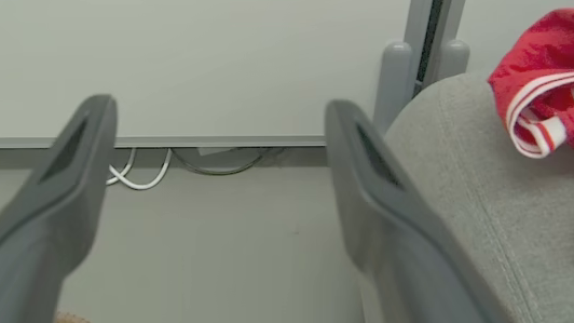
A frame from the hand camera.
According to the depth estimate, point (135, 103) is 74.4 cm from the camera.
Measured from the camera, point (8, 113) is 73.7 cm away.
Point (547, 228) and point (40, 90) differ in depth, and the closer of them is point (547, 228).
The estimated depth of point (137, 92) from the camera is 73.2 cm.
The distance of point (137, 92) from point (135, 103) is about 1.9 cm.
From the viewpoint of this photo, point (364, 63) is 73.5 cm away.
